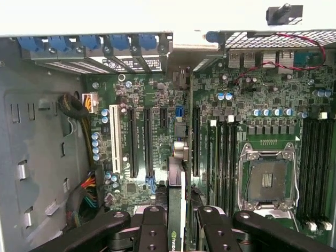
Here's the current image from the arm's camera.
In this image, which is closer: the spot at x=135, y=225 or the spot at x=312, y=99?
the spot at x=135, y=225
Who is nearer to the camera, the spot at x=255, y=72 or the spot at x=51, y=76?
the spot at x=51, y=76
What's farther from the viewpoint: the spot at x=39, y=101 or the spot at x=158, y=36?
the spot at x=39, y=101
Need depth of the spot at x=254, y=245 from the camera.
9 cm
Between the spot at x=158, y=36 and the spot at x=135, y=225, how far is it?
12 cm
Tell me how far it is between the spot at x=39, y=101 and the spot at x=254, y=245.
19 cm
